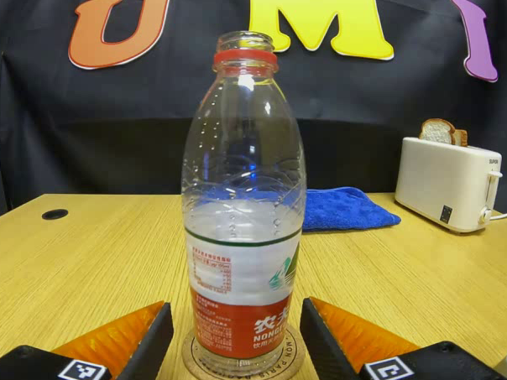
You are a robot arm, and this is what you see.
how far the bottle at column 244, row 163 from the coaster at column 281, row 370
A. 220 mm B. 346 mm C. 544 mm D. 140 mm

D

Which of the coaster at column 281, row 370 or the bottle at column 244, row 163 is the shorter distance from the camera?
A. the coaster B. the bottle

B

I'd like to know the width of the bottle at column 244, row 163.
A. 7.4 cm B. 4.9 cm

B

